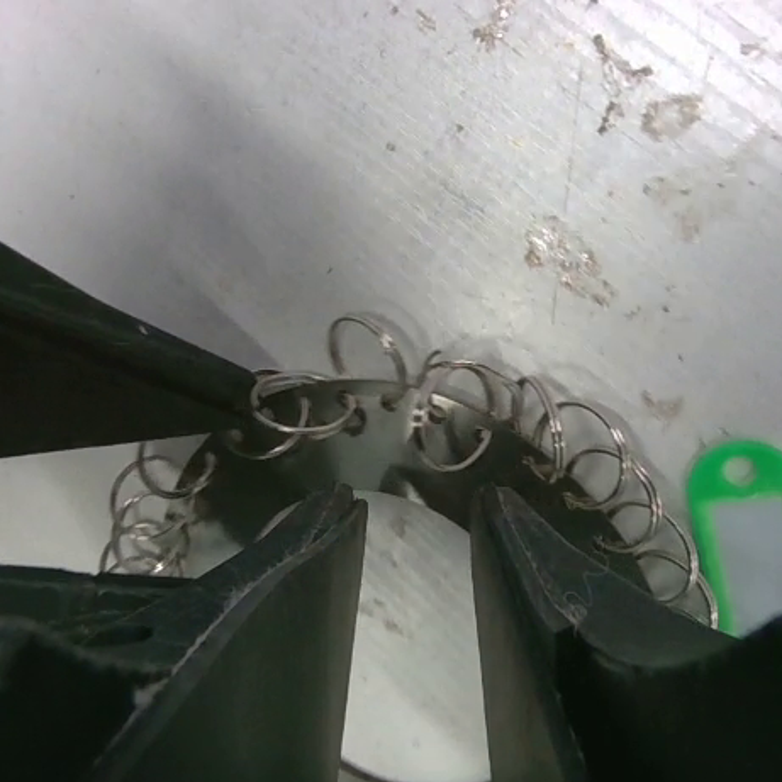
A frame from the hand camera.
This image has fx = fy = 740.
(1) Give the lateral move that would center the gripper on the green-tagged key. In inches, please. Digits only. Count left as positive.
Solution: -3
